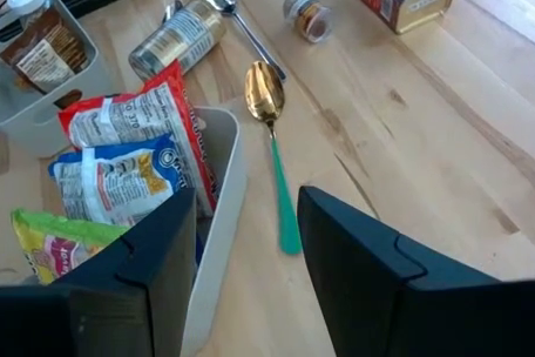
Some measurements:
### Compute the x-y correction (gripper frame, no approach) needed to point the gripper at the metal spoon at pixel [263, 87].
right 3.5 cm; down 2.9 cm

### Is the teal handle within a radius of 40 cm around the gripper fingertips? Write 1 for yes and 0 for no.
1

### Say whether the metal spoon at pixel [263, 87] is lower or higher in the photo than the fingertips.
higher

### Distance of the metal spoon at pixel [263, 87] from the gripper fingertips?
about 29.7 cm

